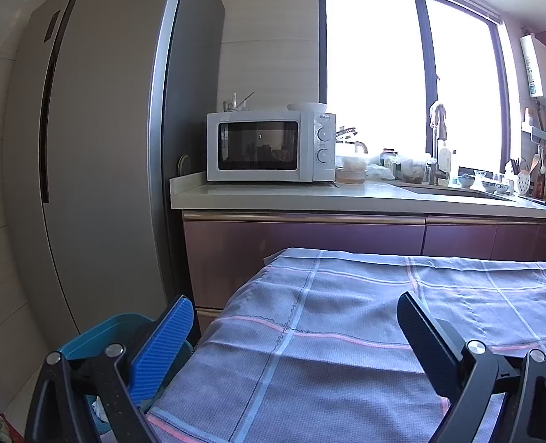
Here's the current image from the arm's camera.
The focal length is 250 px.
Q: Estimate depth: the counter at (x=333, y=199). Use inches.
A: approx. 26.2in
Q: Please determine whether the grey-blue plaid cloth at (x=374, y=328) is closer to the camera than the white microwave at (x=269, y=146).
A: yes
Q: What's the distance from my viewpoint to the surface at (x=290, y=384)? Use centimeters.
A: approx. 18.8cm
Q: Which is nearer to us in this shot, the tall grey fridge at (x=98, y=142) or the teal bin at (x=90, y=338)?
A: the teal bin
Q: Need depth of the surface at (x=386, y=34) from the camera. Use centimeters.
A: approx. 108.8cm
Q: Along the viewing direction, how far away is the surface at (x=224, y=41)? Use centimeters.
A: approx. 104.9cm
